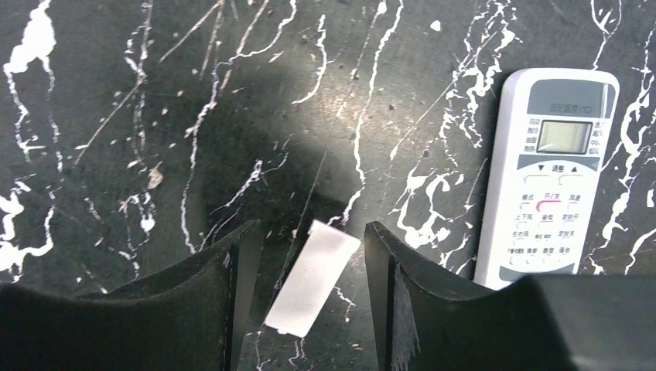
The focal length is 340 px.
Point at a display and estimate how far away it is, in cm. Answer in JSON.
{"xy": [563, 135], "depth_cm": 15.9}
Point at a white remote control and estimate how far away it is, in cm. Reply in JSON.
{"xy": [556, 110], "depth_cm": 15.5}
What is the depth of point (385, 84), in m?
0.16
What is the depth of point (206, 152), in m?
0.15
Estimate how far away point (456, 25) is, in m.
0.15
